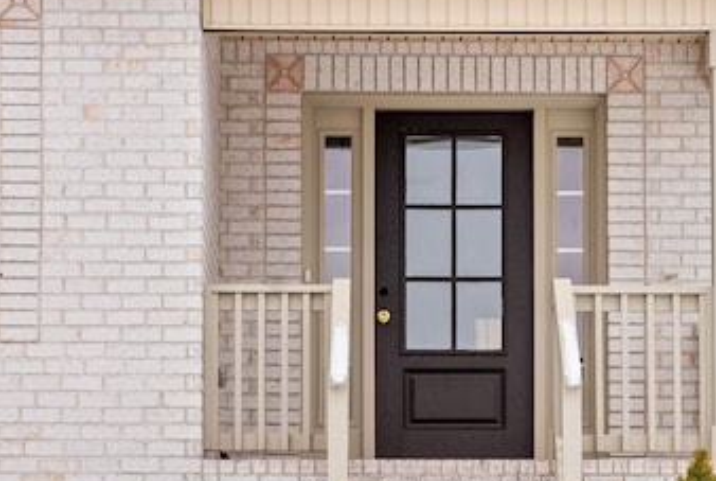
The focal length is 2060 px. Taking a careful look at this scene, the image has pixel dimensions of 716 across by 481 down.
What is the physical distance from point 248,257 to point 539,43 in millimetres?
2555

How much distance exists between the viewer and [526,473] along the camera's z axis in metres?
13.1

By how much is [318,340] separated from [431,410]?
4.38 ft

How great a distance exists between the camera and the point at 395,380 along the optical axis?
14814 mm

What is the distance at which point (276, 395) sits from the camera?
14117 millimetres

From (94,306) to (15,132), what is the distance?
119cm

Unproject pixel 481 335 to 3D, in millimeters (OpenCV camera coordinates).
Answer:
(894, 688, 14837)

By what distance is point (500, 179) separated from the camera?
48.8 ft

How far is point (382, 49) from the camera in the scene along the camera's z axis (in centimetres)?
1467

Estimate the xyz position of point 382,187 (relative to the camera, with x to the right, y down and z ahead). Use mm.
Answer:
(176, -381, 14849)

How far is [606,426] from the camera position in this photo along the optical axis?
14274 millimetres

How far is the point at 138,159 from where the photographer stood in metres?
12.9

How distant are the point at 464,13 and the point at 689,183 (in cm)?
237

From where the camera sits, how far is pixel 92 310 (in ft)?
42.4

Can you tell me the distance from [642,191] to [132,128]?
3.73 meters

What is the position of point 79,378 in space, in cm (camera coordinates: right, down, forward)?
(-173, 86, 1288)

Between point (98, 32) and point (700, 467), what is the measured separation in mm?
4593

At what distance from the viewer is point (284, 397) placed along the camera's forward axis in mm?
13089
